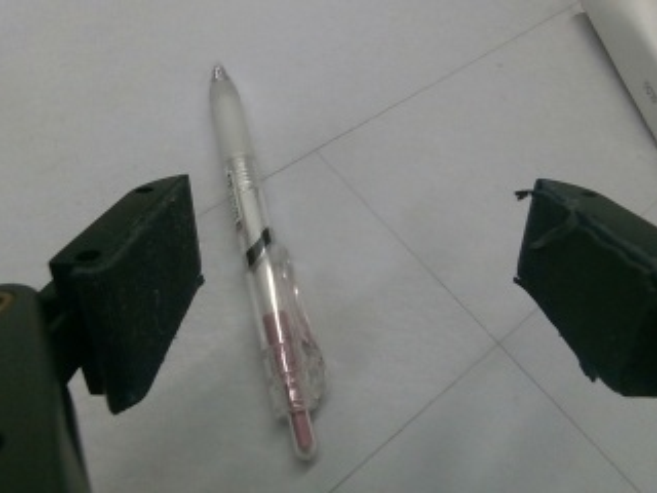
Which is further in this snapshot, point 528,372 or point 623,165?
point 623,165

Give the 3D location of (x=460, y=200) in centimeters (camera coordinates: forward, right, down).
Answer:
(15.7, 4.7, -1.6)

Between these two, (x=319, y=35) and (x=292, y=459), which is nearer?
(x=292, y=459)

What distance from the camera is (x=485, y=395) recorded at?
0.125 m

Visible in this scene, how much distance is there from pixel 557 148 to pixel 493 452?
115mm

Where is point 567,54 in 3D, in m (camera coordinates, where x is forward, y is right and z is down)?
(0.196, 0.106, -0.085)

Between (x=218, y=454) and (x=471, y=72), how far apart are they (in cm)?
17.3

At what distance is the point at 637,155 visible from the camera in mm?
170

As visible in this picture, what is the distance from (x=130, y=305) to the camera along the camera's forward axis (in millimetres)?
76

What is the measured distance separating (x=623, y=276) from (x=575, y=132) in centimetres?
12.4

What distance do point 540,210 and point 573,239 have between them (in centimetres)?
1.1

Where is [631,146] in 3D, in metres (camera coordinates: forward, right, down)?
(0.171, 0.118, -0.039)

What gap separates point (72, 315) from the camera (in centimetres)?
7.2

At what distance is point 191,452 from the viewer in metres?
0.114

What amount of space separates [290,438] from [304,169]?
0.090 m

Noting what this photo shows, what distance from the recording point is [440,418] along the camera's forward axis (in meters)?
0.122

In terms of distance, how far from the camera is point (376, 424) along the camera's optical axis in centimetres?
12.0

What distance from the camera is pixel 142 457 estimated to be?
114mm

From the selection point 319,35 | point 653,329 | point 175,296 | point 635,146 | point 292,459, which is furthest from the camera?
point 319,35

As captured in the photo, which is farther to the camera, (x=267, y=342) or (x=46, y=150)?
(x=46, y=150)

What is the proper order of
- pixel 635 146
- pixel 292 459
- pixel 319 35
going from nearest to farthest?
pixel 292 459 → pixel 635 146 → pixel 319 35

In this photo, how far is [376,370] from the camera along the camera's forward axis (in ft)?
0.417

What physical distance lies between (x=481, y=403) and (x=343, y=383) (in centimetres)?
3.9
